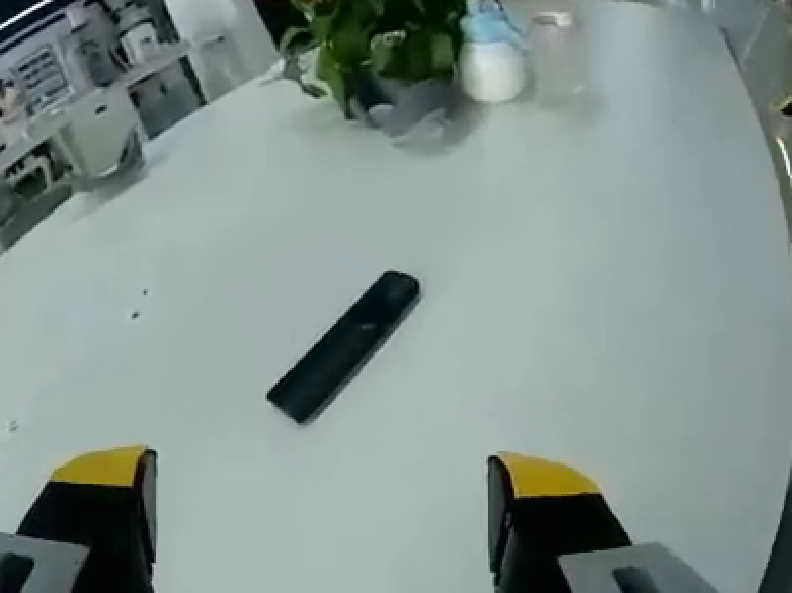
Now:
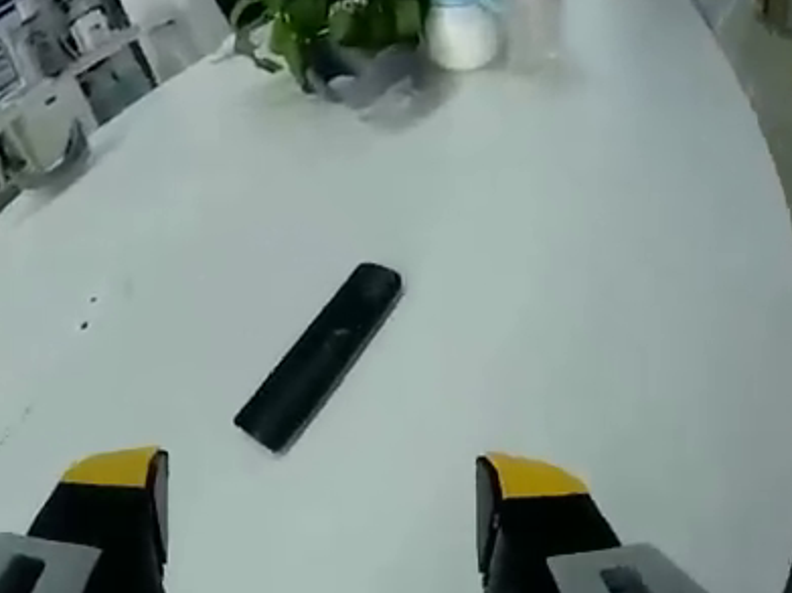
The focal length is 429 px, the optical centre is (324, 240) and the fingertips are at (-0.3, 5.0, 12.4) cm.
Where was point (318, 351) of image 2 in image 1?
[345, 341]
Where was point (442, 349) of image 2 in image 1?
[452, 347]
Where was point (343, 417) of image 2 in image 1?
[362, 400]
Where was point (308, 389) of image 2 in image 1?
[335, 372]
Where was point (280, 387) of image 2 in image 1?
[309, 370]
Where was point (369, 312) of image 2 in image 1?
[390, 311]
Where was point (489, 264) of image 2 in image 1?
[500, 277]
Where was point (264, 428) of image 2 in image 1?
[293, 402]
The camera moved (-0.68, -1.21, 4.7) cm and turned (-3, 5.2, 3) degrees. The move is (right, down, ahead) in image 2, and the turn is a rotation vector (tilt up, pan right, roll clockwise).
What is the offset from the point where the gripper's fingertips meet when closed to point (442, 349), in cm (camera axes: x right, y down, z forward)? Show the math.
In image 1: (452, 347)
Lens distortion: small
With the camera's turn undone = (452, 347) rotated by (3, -5.2, -3) degrees = (414, 316)
Disparity in y = 316 − 349 = -33 px
Pixels from centre = 316 − 240 = 76 px
Depth = (focal length × move down − pixels from centre × move ahead) ÷ disparity = (429 × (-1.21) − 76 × 4.7) ÷ (-33) = (-519.09 − 357.2) ÷ (-33) = -876.29 ÷ (-33) = 26.6 cm
Right of the camera ≈ 7.6 cm
Down from the camera ≈ 7.0 cm
Offset = (right, down, depth) − fingertips = (7.6, 7.0, 26.6) − (-0.3, 5.0, 12.4) = (7.9, 2.0, 14.2) cm
Would closing now pinch that exact spot? no
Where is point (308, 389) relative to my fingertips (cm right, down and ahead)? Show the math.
In image 1: (335, 372)
Lens distortion: small
With the camera's turn undone = (335, 372) rotated by (3, -5.2, -3) degrees = (302, 348)
Disparity in y = 348 − 389 = -41 px
Pixels from centre = 348 − 240 = 108 px
Depth = (focal length × move down − pixels from centre × move ahead) ÷ disparity = (429 × (-1.21) − 108 × 4.7) ÷ (-41) = (-519.09 − 507.6) ÷ (-41) = -1026.69 ÷ (-41) = 25.0 cm
Right of the camera ≈ -1.0 cm
Down from the camera ≈ 9.1 cm
Offset = (right, down, depth) − fingertips = (-1.0, 9.1, 25.0) − (-0.3, 5.0, 12.4) = (-0.7, 4.1, 12.6) cm
Would closing now pinch that exact spot? no
